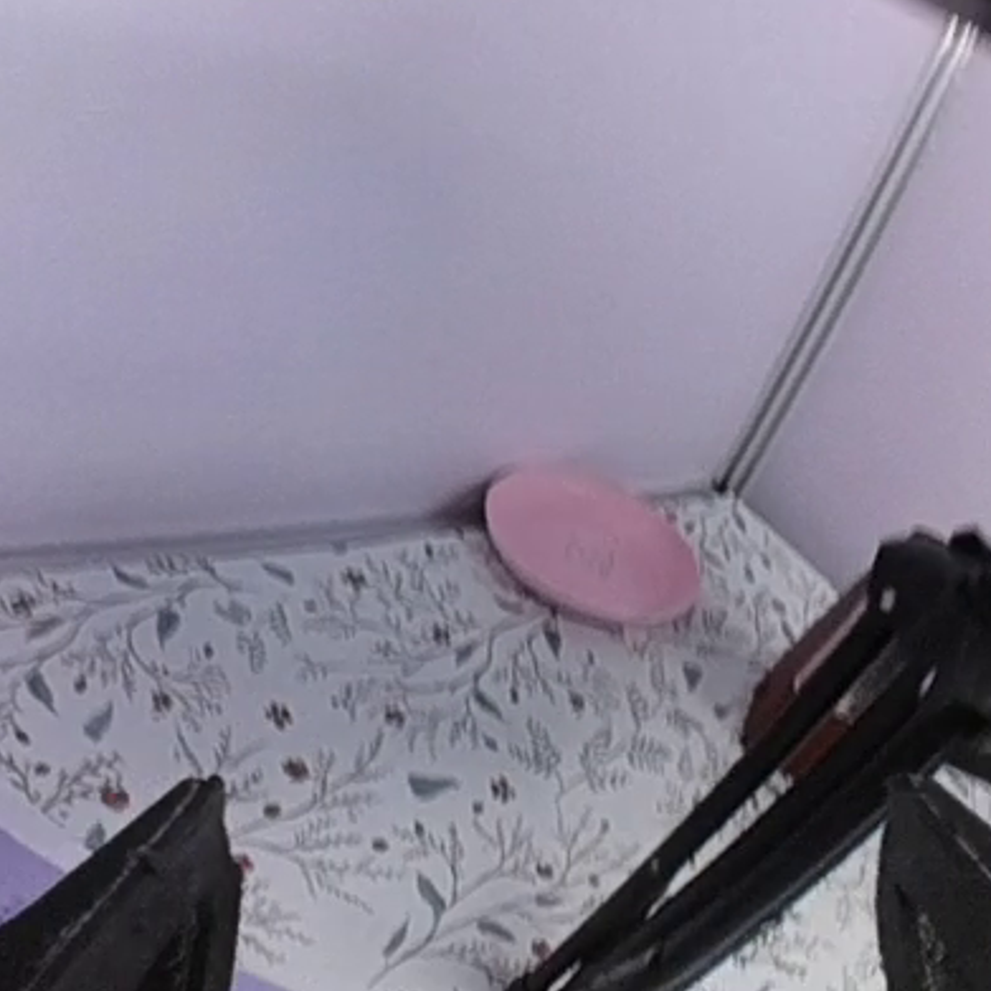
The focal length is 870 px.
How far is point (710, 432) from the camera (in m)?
0.946
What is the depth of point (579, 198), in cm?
64.2
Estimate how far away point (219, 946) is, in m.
0.084
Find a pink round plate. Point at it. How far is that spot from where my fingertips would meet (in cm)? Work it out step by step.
Where the fingertips would meet: at (558, 834), depth ~ 9.4 cm
Pink round plate: at (589, 546), depth ~ 75.9 cm
Ahead = object depth - fingertip depth = 75.9 - 9.4 = 66.5 cm
Right of the fingertips ~ 3.0 cm
Down from the fingertips ~ 8.0 cm
Straight-line distance = sqrt(ahead**2 + right**2 + down**2) = sqrt(66.5**2 + 3.0**2 + 8.0**2) = 67.0 cm
